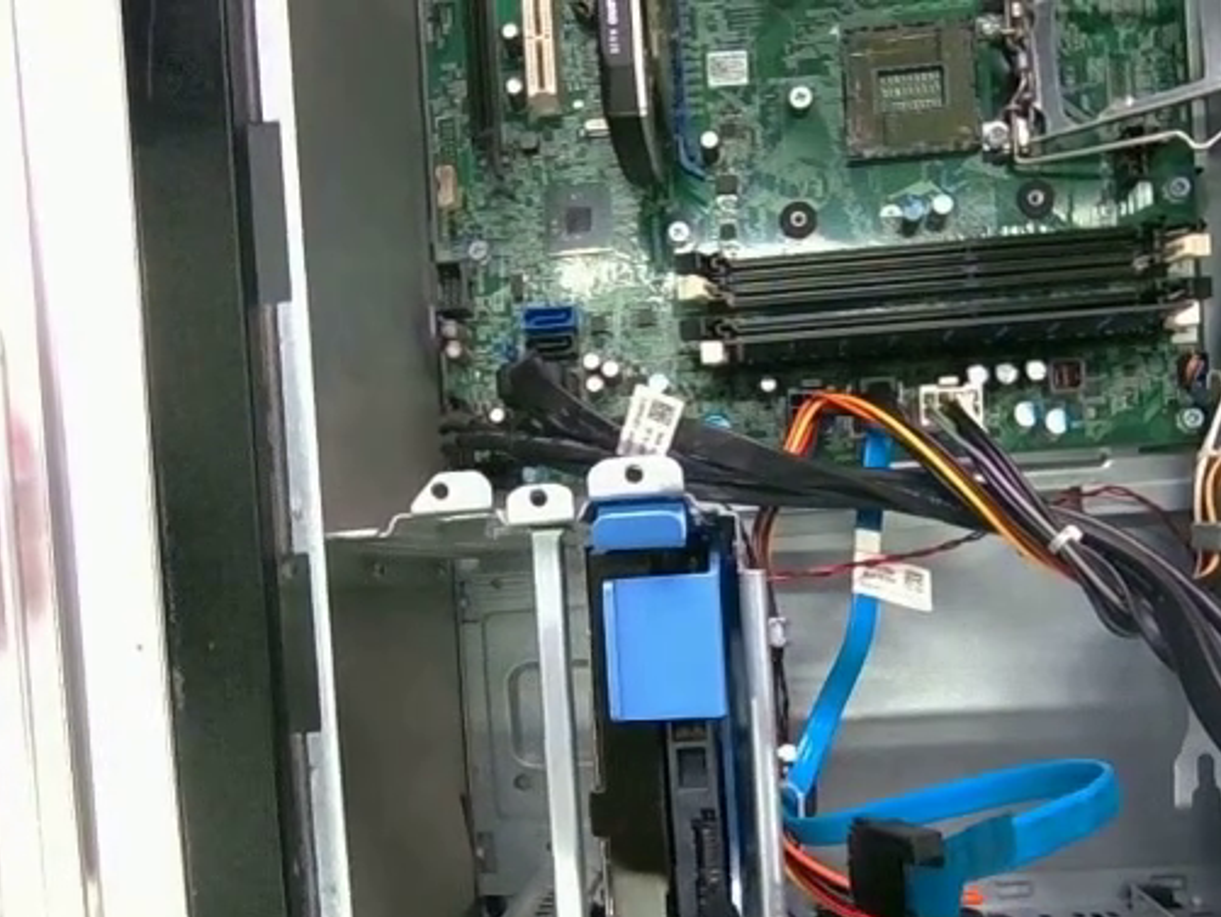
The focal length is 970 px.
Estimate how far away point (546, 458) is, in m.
0.265
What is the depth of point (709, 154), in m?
0.310
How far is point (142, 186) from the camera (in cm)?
16.5
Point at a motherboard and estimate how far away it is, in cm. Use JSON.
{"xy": [728, 205], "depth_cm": 31.3}
